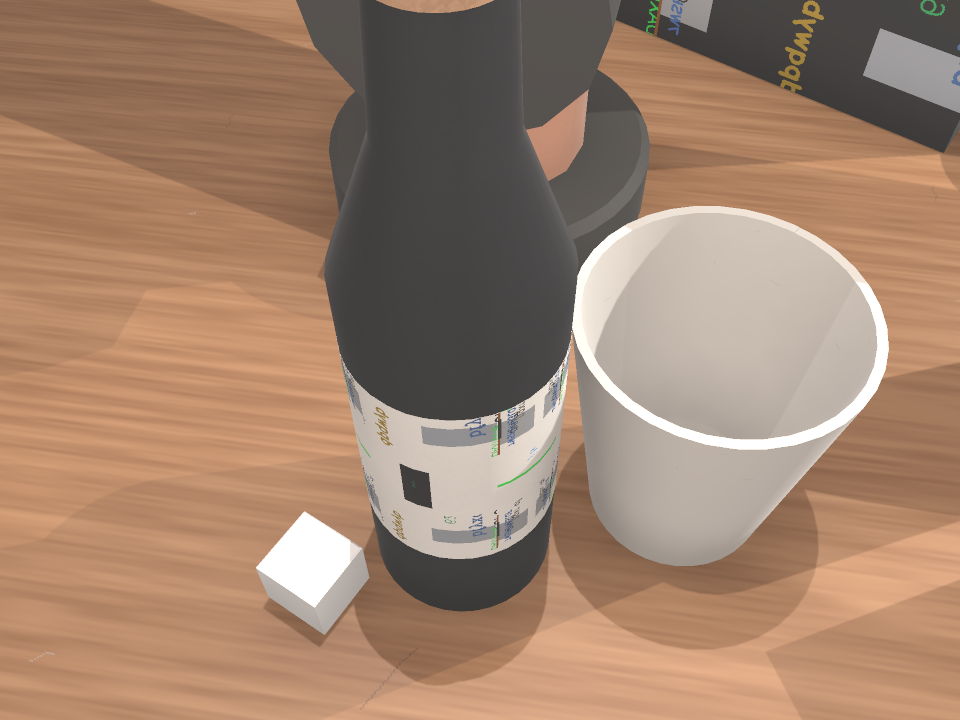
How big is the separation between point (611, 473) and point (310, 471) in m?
0.118

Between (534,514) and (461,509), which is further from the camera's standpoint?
(534,514)

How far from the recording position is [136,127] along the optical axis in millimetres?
471

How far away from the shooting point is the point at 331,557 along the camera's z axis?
1.010 ft

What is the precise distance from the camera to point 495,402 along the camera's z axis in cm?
22.7

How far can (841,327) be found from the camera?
28.8cm

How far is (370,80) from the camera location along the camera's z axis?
17.9cm

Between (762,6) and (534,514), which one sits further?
(762,6)

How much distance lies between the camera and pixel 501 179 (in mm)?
193

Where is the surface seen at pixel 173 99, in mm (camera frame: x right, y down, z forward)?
(-152, -130, 483)

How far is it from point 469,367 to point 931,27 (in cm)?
31.9

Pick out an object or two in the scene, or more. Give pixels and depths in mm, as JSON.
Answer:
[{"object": "block", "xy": [314, 572], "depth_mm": 305}]

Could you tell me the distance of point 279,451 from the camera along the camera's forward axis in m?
0.360

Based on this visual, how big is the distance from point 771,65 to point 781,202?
8.7 centimetres

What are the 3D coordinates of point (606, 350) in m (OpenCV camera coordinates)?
(0.041, -0.003, 0.319)

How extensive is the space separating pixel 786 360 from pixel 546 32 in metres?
0.130

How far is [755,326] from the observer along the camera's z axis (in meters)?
0.320

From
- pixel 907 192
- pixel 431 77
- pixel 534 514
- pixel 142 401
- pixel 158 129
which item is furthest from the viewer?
pixel 158 129
